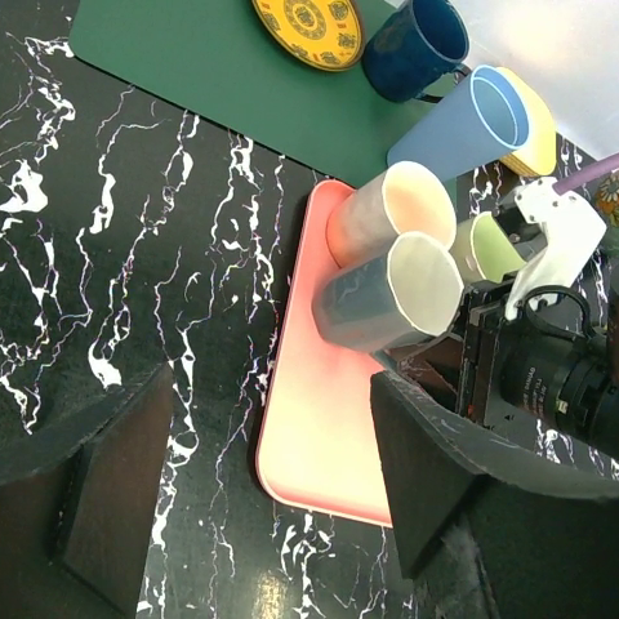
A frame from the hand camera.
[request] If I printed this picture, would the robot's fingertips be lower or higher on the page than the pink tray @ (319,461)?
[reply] higher
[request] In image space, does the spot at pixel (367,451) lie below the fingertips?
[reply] yes
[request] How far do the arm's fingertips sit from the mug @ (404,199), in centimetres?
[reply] around 35.2 cm
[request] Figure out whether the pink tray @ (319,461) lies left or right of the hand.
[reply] right
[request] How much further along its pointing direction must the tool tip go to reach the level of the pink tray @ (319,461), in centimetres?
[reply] around 9.8 cm
